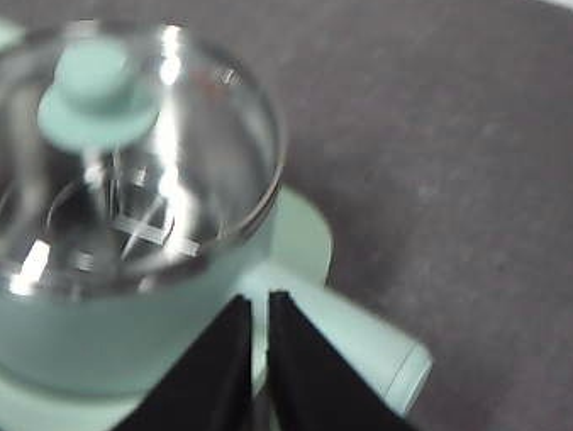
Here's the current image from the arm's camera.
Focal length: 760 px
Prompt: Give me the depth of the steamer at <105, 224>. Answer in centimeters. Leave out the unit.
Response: 35.3

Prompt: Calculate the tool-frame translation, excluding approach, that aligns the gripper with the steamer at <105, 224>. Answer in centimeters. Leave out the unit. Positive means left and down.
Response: [7.0, 9.4]

